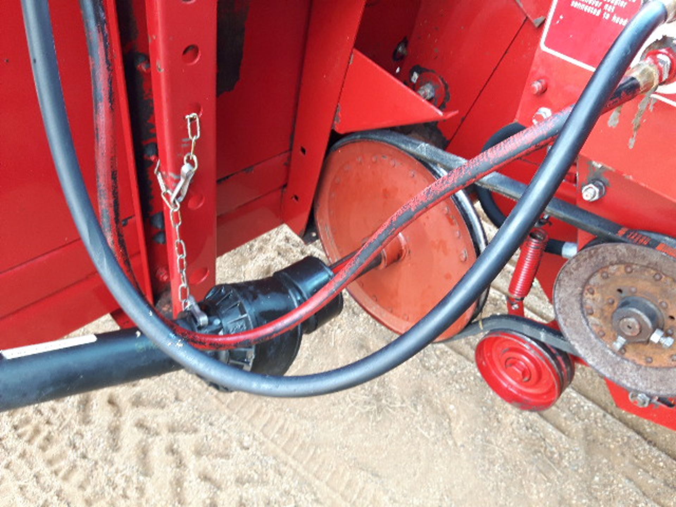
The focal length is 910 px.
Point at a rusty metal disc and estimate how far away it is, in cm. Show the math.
Location: (417, 246)
Opposite edges: (340, 147), (454, 334)
Span in pixels = √((454 - 340)² + (334 - 147)²) = 219 px
Actual span ≈ 38.8 cm
Depth = focal length · actual span / span in pixels = 910 · 38.8 / 219 = 161.2 cm
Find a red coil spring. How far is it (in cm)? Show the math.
Location: (526, 268)
Opposite edges: (512, 312), (539, 228)
Span in pixels = √((539 - 512)² + (312 - 228)²) = 88 px
Actual span ≈ 14.6 cm
Depth = focal length · actual span / span in pixels = 910 · 14.6 / 88 = 151.0 cm
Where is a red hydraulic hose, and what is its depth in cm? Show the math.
Location: (378, 238)
Opposite edges: (122, 263), (637, 93)
Span in pixels = √((637 - 122)² + (263 - 93)²) = 542 px
Actual span ≈ 70.5 cm
Depth = focal length · actual span / span in pixels = 910 · 70.5 / 542 = 118.4 cm
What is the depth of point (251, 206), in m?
1.659
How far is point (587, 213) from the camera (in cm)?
134.9
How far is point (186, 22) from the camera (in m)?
1.199
